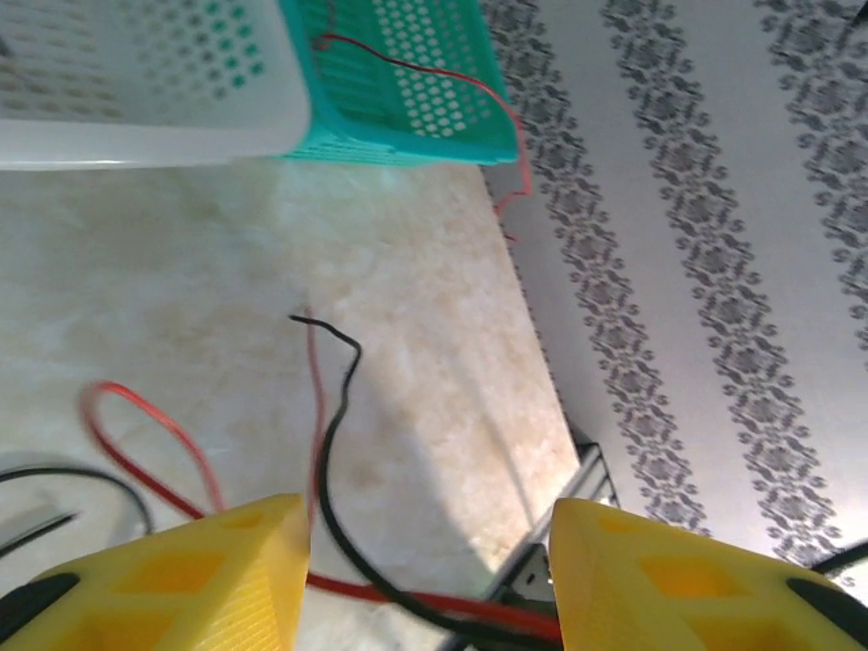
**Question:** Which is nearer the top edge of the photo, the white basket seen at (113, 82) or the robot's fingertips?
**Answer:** the white basket seen at (113, 82)

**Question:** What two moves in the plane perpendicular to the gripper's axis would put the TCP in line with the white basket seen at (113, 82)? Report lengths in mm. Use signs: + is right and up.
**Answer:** [-184, 67]

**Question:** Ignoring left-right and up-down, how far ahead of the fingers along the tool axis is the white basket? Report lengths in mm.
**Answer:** 267

